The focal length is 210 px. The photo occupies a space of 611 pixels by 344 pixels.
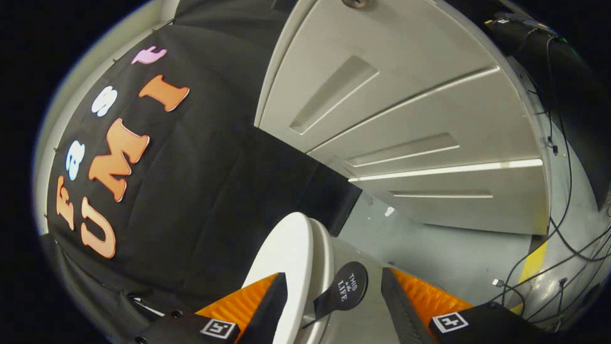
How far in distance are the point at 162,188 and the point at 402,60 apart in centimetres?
105.7

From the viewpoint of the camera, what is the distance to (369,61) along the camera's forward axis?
0.135 meters

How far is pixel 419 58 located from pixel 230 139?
94.3 centimetres

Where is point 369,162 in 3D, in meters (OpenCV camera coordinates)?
(0.106, -0.020, 0.333)

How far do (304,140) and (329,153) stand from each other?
54mm

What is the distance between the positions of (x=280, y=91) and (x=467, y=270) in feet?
1.776

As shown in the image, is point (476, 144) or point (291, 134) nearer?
point (476, 144)

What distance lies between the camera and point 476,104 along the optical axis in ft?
0.353

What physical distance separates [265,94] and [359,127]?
0.477 ft

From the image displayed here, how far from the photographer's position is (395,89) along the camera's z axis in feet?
0.499

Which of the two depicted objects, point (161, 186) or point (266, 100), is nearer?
point (266, 100)

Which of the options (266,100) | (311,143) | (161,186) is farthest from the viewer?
(161,186)

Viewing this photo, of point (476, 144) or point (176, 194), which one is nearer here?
point (476, 144)

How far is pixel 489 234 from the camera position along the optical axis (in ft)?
0.976

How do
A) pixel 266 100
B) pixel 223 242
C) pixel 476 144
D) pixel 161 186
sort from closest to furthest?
1. pixel 476 144
2. pixel 266 100
3. pixel 161 186
4. pixel 223 242

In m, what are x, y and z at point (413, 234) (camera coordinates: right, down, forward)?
(0.308, 0.202, 0.504)

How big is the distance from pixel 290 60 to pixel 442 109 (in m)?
0.150

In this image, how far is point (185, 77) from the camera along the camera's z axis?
0.827m

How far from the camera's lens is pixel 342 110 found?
229mm

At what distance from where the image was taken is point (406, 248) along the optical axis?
509 millimetres

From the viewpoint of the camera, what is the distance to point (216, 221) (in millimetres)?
933

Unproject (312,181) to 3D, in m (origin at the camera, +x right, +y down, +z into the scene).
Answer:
(0.038, 0.057, 1.093)

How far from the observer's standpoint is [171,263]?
85.5 centimetres
